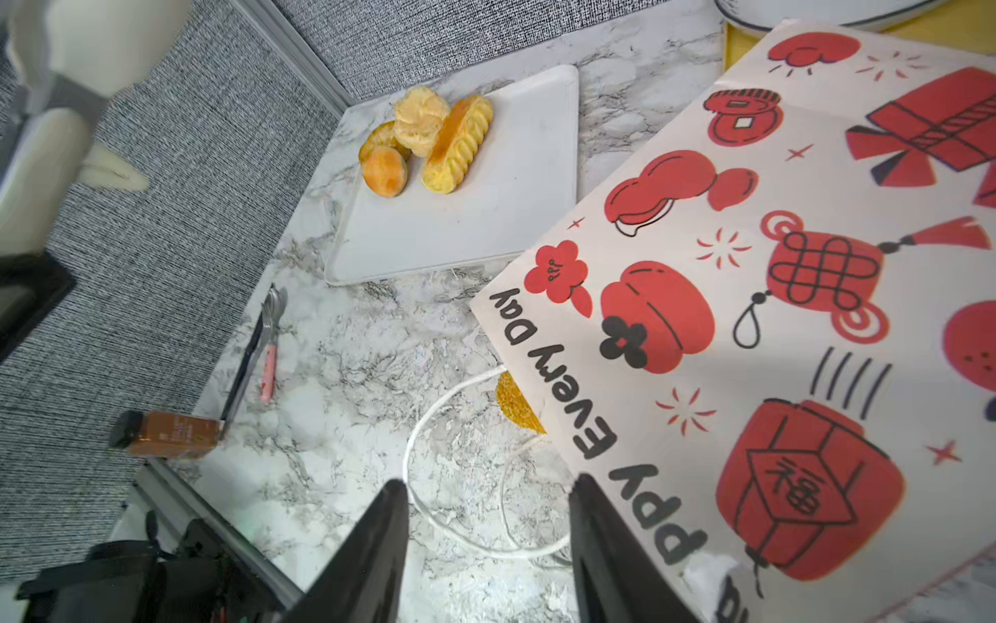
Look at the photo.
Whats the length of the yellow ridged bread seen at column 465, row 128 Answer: 14.6 cm.
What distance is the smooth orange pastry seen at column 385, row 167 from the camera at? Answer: 51.4 cm.
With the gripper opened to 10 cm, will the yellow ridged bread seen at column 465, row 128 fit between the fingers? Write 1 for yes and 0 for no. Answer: 1
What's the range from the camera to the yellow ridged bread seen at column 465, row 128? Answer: 47.9 cm.
